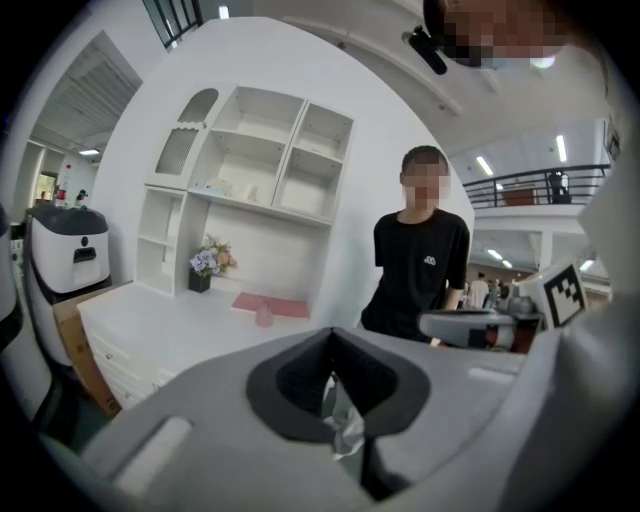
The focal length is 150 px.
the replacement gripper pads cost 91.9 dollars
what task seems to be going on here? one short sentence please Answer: a gripper seems to be holding a crumpled, shiny piece of material near a white desk.
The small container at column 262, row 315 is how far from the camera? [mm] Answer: 631
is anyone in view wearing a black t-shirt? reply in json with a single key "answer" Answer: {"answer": "yes"}
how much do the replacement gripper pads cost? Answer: 91.9 dollars
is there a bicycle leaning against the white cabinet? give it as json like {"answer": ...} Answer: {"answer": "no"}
